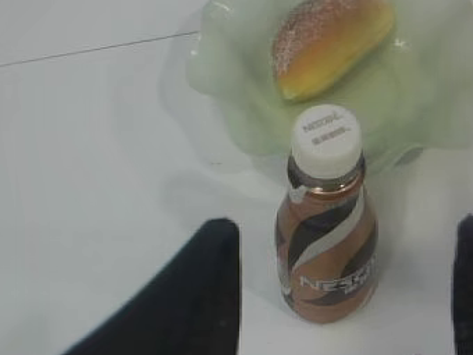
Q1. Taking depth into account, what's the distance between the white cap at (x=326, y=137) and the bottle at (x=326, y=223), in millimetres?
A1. Best guess: 55 mm.

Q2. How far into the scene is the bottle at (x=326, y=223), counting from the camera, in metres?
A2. About 0.333 m.

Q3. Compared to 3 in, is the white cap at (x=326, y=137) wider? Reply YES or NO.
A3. NO

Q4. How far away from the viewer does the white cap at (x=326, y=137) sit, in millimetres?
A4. I'd say 301 mm.

